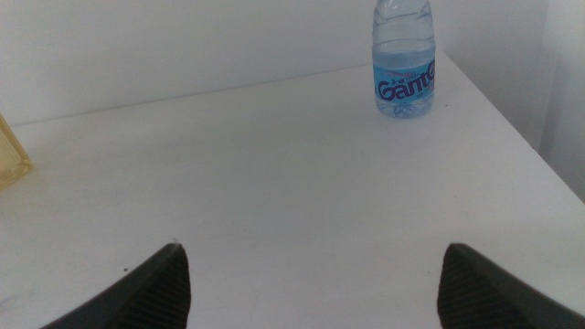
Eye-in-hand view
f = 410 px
Work out which of pixel <421, 69> and pixel <513, 313> is closer to the camera.
Pixel <513, 313>.
Pixel <173, 71> is how far from the camera?
24.5 in.
Estimate how far from the lens pixel <191, 138> is.
20.1 in.
How much is the distance from pixel <250, 296> to pixel <173, 71>?
16.9 in.
depth of pixel <250, 296>
11.7 in.
